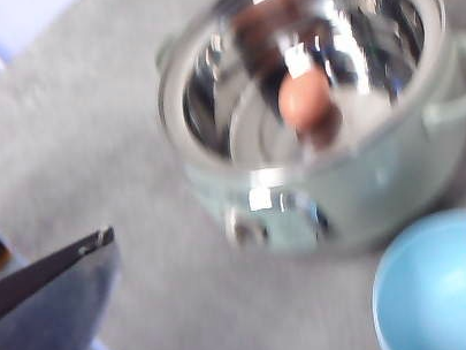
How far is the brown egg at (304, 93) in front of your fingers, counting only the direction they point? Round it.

About 31 centimeters

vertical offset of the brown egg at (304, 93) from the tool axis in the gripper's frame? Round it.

Down: 5 centimeters

